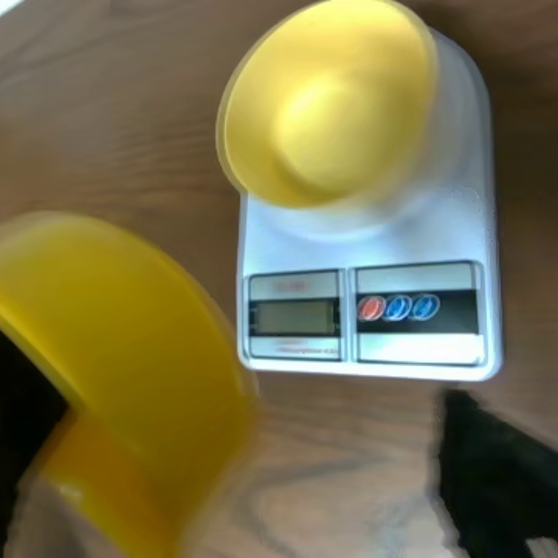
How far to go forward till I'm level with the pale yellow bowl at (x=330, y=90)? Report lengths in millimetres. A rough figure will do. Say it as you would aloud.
two hundred fifty-five millimetres
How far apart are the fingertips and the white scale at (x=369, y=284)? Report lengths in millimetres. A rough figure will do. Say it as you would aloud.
two hundred twenty millimetres
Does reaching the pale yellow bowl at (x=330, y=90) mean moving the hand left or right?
right
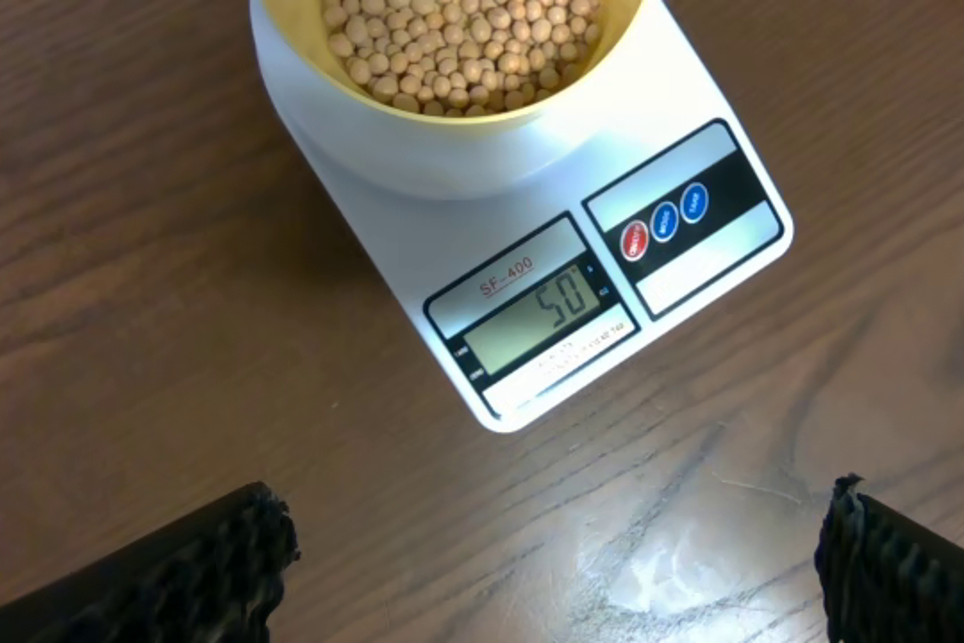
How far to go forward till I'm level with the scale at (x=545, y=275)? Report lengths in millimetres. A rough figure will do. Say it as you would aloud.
one hundred thirty-seven millimetres
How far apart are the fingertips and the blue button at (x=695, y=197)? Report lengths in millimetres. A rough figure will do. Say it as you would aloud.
one hundred sixty-seven millimetres
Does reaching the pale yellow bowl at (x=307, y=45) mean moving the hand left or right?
left
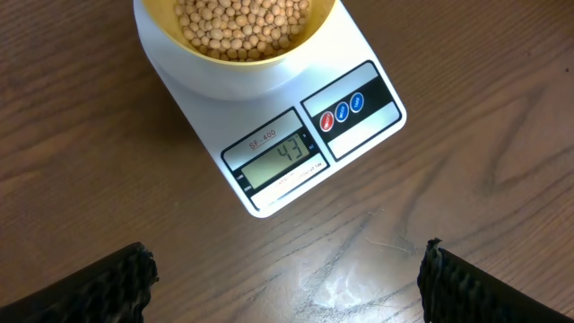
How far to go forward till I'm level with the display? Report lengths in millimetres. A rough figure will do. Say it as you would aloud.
one hundred thirty-two millimetres
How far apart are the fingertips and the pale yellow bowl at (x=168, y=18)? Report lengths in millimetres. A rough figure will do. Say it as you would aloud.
one hundred sixty-six millimetres
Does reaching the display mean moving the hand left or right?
left
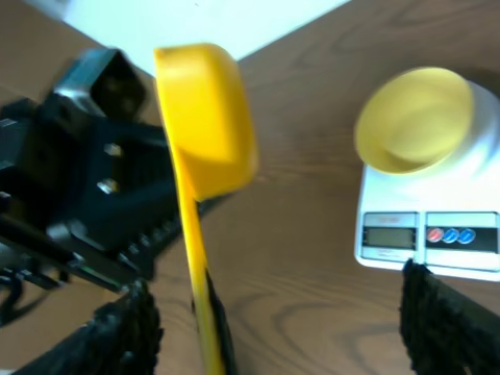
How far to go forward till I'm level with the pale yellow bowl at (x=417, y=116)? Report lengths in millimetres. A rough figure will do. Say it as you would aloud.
three hundred six millimetres
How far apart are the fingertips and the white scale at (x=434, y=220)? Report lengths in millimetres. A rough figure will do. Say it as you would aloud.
three hundred five millimetres
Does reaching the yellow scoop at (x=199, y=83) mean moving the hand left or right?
left
